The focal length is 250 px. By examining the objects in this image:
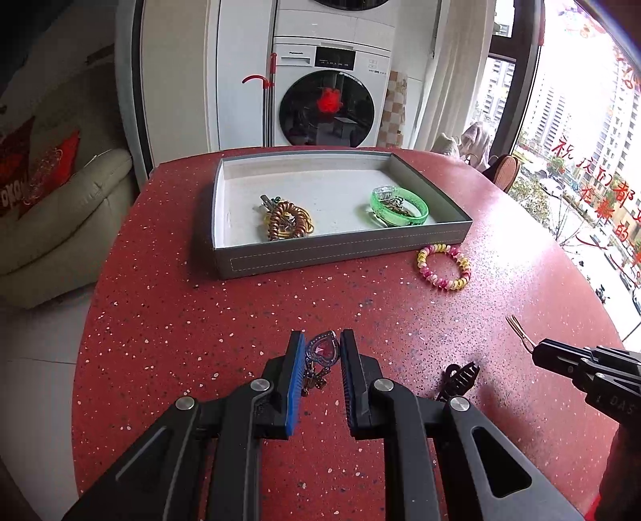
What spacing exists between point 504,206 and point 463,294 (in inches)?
13.32

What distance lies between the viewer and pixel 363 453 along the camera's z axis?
12.6 centimetres

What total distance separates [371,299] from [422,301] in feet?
0.165

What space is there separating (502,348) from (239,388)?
23.1 cm

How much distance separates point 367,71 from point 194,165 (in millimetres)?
1081

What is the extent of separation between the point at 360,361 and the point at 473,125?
1.077 m

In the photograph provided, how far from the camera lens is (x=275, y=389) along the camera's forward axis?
7.9 centimetres

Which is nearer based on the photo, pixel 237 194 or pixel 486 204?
pixel 237 194

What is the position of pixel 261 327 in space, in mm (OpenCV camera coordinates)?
(-48, 41, 184)

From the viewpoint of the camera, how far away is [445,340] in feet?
0.619

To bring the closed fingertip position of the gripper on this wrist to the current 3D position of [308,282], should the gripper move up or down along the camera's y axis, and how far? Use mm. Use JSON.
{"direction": "up", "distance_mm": 27}

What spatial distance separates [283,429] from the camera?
65mm

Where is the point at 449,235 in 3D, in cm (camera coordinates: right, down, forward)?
(14.9, -4.6, 26.3)

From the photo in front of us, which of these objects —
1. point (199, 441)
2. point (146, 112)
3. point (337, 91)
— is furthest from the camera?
point (337, 91)

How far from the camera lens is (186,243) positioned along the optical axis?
242 mm

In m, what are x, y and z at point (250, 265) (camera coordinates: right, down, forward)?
(-0.062, -0.008, 0.207)

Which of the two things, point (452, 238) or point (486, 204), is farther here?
point (486, 204)

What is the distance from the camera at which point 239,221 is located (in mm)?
267

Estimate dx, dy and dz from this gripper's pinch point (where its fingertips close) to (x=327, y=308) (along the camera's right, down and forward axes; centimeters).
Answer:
(0.4, -0.6, 7.2)

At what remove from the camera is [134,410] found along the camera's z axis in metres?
0.121

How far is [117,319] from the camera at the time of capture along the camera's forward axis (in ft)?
0.553

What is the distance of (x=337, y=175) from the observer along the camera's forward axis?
370mm

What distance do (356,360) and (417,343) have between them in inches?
4.43

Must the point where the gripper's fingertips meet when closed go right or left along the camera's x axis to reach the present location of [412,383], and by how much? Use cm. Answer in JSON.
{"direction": "right", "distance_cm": 6.7}

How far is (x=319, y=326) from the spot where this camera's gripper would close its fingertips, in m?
0.060

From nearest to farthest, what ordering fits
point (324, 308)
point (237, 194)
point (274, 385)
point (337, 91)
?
1. point (274, 385)
2. point (324, 308)
3. point (237, 194)
4. point (337, 91)

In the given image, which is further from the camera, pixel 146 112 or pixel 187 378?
pixel 146 112
